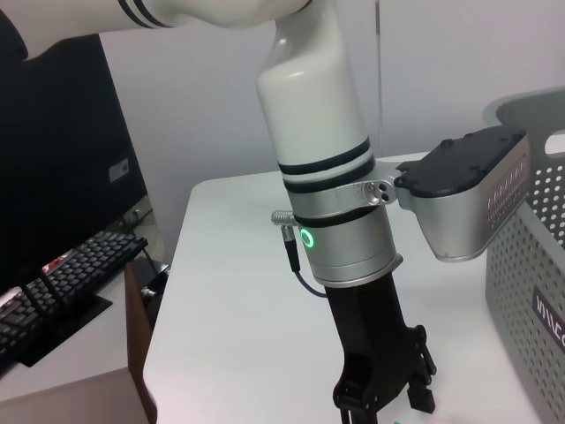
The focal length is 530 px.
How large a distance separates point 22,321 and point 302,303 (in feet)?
1.82

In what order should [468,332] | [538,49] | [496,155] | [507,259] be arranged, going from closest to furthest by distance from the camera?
[496,155] → [507,259] → [468,332] → [538,49]

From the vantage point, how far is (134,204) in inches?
41.06

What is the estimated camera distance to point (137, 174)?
3.349 ft

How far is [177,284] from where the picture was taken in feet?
2.05

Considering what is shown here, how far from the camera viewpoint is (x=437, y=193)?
274mm

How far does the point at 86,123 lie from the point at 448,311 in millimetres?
661

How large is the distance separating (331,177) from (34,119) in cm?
64.8

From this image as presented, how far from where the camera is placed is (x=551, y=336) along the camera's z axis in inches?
14.11

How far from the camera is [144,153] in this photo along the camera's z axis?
906 millimetres

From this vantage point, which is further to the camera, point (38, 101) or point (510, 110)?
point (38, 101)

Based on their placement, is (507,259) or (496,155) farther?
(507,259)

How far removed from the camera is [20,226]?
2.735 feet

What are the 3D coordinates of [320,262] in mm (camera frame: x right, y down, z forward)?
(20, 30, 338)

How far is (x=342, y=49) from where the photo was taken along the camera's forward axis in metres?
0.30

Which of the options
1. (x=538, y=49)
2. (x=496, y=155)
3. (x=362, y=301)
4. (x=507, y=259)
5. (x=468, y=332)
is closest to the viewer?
(x=496, y=155)

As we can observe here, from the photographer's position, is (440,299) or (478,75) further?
(478,75)

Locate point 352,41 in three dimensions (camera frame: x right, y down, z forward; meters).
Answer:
(0.097, -0.260, 0.803)

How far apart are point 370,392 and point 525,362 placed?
14.9cm

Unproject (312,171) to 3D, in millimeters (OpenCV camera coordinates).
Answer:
(14, -25, 312)

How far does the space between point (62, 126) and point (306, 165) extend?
662 millimetres

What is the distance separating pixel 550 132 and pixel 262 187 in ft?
1.37

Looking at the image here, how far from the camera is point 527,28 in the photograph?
0.78m
